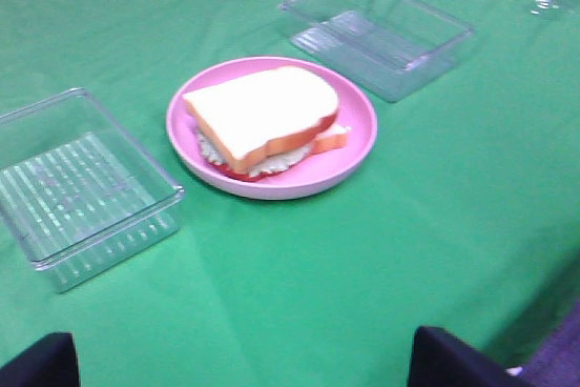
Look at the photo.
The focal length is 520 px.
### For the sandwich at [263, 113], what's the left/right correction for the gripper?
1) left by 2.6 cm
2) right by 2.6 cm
2)

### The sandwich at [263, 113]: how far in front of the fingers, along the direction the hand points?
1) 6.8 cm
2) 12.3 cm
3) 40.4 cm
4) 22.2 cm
3)

